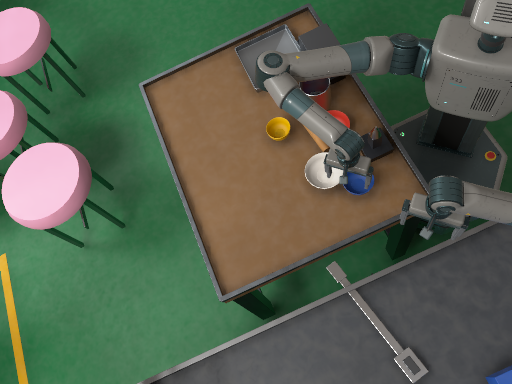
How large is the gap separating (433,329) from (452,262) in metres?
0.208

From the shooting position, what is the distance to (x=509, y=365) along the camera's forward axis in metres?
1.248

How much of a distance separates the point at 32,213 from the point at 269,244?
1.189 meters

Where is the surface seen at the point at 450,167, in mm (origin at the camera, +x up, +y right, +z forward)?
(114, 902, 2121)

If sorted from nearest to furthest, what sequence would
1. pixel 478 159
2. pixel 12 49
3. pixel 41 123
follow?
pixel 478 159, pixel 12 49, pixel 41 123

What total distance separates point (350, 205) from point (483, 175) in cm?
85.6

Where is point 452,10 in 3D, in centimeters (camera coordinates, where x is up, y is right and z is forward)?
(108.8, 117.8, 274.2)

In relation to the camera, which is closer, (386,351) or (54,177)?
(386,351)

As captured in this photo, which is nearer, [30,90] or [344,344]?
[344,344]

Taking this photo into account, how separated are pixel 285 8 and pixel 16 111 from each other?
5.733 feet

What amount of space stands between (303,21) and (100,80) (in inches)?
65.97

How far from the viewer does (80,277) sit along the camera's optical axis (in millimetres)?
2558

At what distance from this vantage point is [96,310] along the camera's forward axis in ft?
8.098

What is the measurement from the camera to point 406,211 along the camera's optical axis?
3.931 ft

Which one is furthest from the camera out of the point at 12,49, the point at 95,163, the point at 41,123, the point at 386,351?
the point at 41,123

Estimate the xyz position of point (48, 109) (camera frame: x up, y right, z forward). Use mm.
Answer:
(551, -1386, 3057)

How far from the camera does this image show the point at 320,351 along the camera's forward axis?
53.23 inches

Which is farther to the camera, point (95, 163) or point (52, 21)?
point (52, 21)

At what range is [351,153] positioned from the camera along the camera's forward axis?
4.204 feet

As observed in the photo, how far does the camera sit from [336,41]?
1.713 meters

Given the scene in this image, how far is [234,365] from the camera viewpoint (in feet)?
4.539

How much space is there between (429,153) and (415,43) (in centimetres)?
86.6

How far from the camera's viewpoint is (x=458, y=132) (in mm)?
1990
